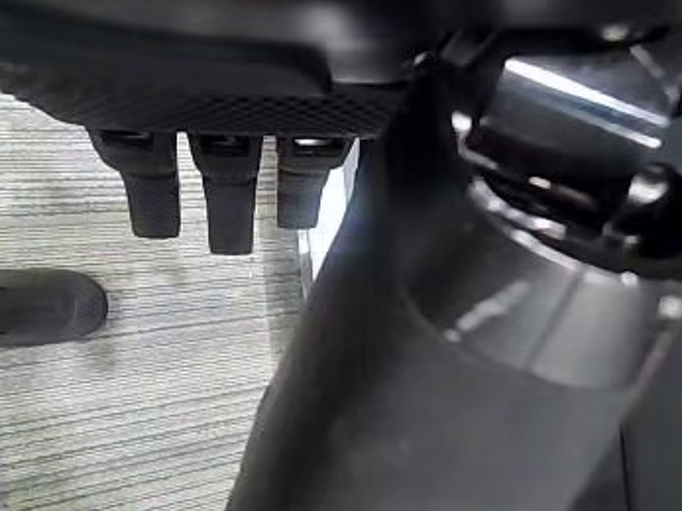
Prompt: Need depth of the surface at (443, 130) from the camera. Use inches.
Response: 2.7 in

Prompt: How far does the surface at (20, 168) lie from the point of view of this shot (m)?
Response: 0.537 m

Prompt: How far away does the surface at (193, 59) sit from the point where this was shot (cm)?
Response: 6.4 cm

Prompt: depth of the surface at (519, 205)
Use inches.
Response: 2.6 in

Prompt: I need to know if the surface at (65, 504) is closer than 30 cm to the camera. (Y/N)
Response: N

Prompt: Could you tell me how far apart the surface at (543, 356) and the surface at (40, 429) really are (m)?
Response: 0.587 m

